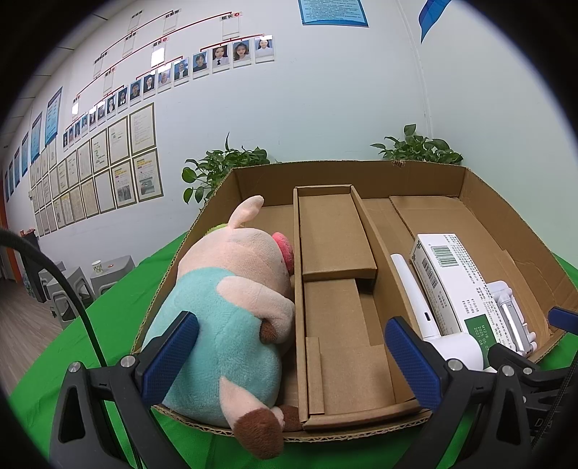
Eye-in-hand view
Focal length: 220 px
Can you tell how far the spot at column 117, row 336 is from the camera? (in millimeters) 248
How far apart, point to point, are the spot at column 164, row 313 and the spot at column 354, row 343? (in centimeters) 12.9
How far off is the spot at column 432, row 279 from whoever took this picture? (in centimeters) 19.3
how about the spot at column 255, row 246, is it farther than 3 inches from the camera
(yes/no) Yes.
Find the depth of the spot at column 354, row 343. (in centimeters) 14.7
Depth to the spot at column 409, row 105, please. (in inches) 37.0
